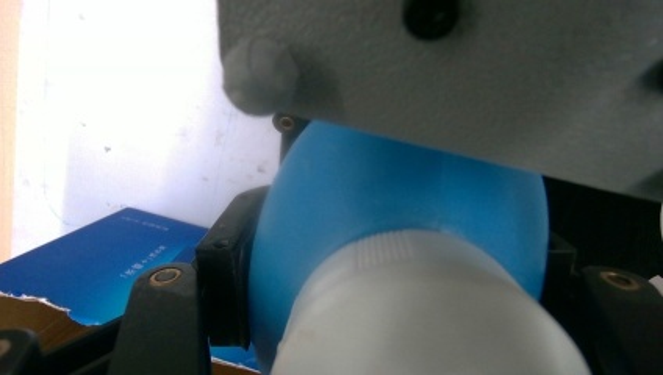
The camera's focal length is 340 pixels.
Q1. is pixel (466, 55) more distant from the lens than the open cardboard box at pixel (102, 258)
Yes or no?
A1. no

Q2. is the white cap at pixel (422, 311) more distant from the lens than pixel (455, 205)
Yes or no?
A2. no

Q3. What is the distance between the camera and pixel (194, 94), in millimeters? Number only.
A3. 320

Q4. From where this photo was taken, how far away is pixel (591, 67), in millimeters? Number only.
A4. 46

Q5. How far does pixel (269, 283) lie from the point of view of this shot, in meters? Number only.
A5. 0.088

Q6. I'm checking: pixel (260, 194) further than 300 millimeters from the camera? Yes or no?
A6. no

